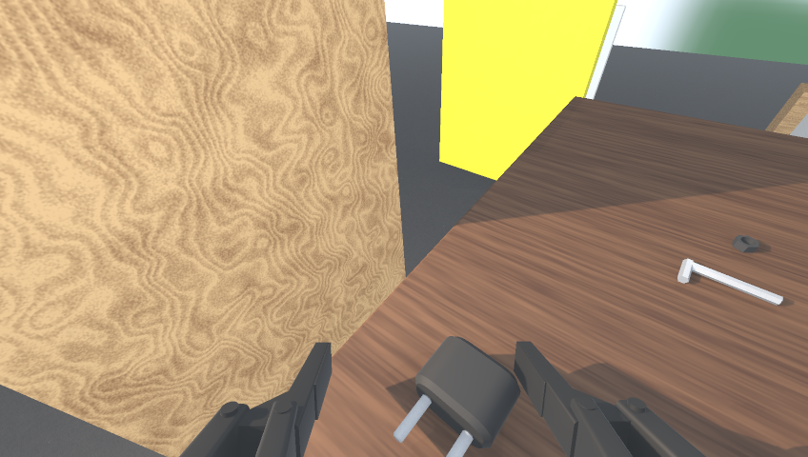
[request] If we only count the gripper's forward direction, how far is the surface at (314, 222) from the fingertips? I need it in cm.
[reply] 39.5cm
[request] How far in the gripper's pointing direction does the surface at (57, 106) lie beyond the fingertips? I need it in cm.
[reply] 14.9cm
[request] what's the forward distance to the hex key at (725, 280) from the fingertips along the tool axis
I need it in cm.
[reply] 3.7cm
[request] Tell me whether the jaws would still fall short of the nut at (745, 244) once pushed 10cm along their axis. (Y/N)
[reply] N
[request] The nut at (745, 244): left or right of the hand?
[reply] right
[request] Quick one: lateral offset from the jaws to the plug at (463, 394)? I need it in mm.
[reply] right: 13mm
